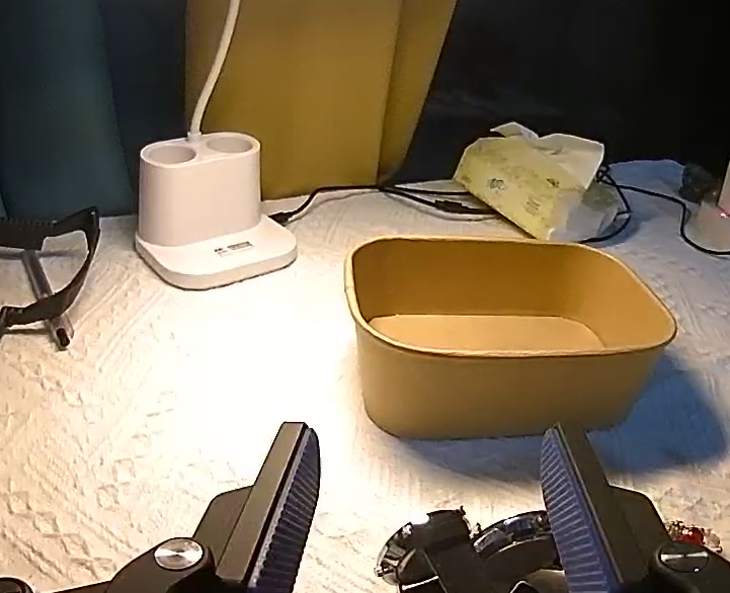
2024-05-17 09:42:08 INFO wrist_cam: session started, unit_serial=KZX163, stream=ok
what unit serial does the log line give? Unit serial KZX163
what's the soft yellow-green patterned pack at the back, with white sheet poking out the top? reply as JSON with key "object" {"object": "pack of tissues"}
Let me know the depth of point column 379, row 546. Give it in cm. around 23.3 centimetres
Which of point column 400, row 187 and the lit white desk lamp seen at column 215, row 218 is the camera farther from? point column 400, row 187
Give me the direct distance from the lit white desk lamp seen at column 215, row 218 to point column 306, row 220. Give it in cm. around 9.7 centimetres
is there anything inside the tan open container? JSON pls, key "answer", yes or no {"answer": "no"}
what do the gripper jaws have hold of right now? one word Nothing
